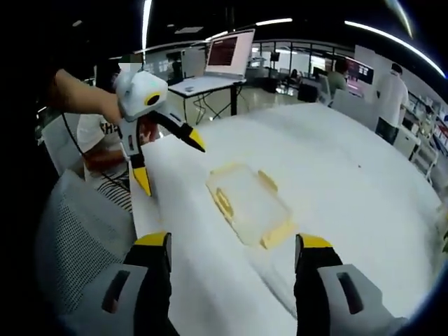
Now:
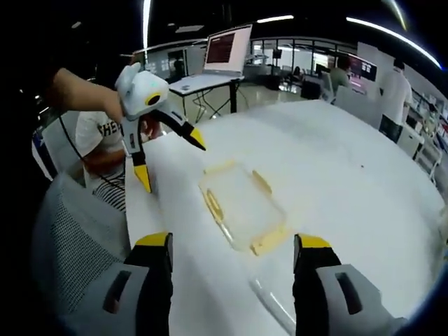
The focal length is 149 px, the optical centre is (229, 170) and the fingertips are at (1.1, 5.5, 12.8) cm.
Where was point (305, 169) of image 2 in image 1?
[307, 169]
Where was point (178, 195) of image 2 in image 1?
[177, 199]
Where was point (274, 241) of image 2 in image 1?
[281, 235]
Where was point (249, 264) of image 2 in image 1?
[258, 257]
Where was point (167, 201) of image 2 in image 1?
[167, 204]
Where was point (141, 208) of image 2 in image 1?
[141, 211]
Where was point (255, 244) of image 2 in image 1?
[265, 238]
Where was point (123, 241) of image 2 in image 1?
[128, 241]
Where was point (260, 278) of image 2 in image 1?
[269, 270]
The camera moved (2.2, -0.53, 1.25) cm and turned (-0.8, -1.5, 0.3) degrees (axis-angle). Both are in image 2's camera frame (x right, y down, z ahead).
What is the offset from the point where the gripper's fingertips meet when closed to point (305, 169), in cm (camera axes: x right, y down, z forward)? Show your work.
Same point in image 1: (307, 169)
Lens distortion: small
With the camera's turn undone = (307, 169) rotated by (0.8, 1.5, -0.3) degrees = (312, 166)
Parallax in x = 312 - 305 = 7 px, too small to triangulate
Depth ≈ 32.1 cm
Right of the camera ≈ 18.2 cm
Down from the camera ≈ -0.2 cm
Offset = (right, down, depth) - fingertips = (18.2, -0.2, 32.1) - (1.1, 5.5, 12.8) = (17.1, -5.7, 19.3) cm
Would the fingertips close on that exact spot? no
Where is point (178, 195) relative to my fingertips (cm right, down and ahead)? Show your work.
Same point in image 1: (177, 199)
Lens distortion: too large to triangulate
Depth ≈ 28.2 cm
Right of the camera ≈ -10.1 cm
Down from the camera ≈ 5.1 cm
Offset = (right, down, depth) - fingertips = (-10.1, 5.1, 28.2) - (1.1, 5.5, 12.8) = (-11.2, -0.4, 15.4) cm
Would the fingertips close on that exact spot? no
